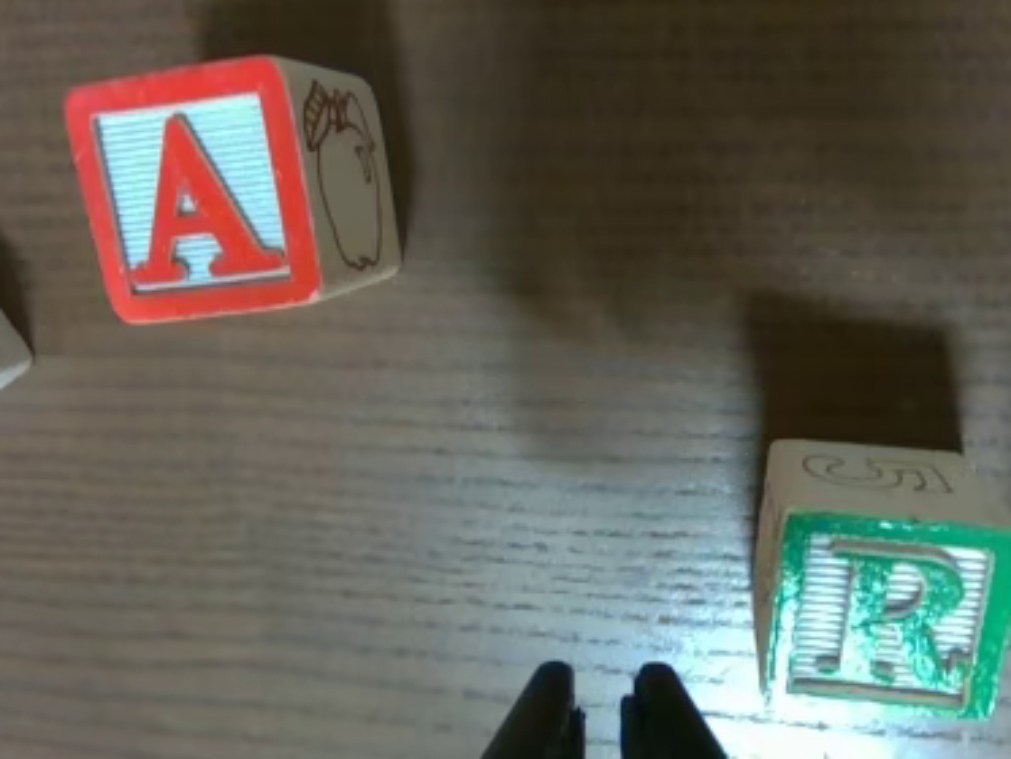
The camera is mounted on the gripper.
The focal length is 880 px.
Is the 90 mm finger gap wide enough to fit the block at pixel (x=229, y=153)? Yes.
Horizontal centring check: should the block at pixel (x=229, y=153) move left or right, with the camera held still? right
